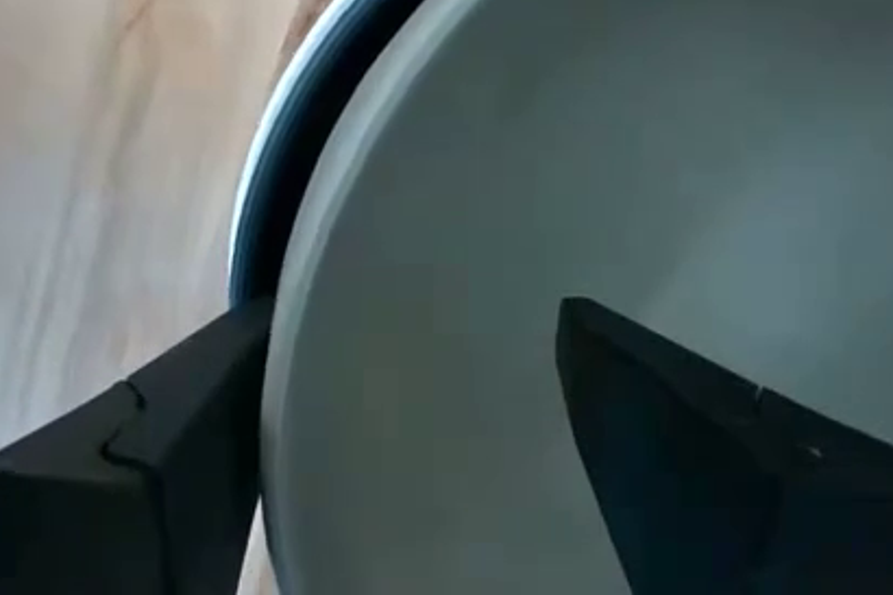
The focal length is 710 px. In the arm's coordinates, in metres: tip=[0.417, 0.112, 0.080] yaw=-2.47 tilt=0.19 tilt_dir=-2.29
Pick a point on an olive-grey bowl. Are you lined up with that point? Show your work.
Olive-grey bowl: at (713, 94)
Spot straight below the gripper: (430, 326)
Error right in the image ≈ 0.050 m
Error up in the image ≈ 0.033 m
Image right, in the arm's axes = (cos(yaw), sin(yaw)) = (cos(-2.47), sin(-2.47)) = (-0.783, -0.622)
Image up, in the arm's axes = (-sin(yaw), cos(yaw)) = (0.622, -0.783)
Move = error right · image right + error up · image up = 0.050 · (-0.783, -0.622) + 0.033 · (0.622, -0.783) = (-0.019, -0.057) m
New position = tip + move = (0.417, 0.112) + (-0.019, -0.057) = (0.398, 0.055) m
Distance to move = √((-0.019)² + (-0.057)²) = 0.060 m
Lined up (within 0.02 m)? 0.060 ≥ 0.02, so no
